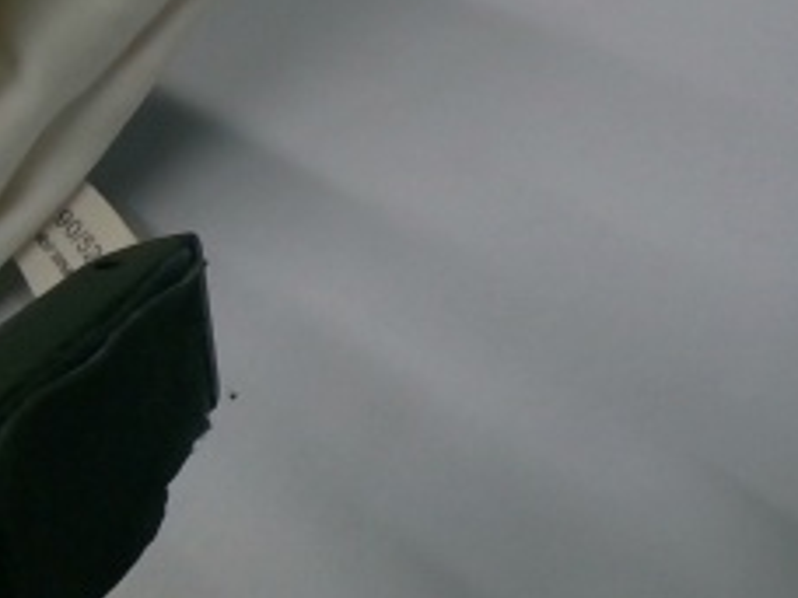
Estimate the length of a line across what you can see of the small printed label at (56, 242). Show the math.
True span: about 2.0 cm
Opposite edges: (20, 262), (112, 212)
Span in the image = sqrt((112 - 20)^2 + (262 - 212)^2) = 105 px
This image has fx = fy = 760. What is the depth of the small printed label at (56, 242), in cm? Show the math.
Distance = focal length * true span / span in the image = 760 * 2.0 / 105 = 14.5 cm
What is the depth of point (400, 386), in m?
0.131
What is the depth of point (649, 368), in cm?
12.8
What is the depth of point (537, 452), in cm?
12.1
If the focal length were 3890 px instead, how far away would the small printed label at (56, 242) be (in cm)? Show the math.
Distance = focal length * true span / span in the image = 3890 * 2.0 / 105 = 74.1 cm
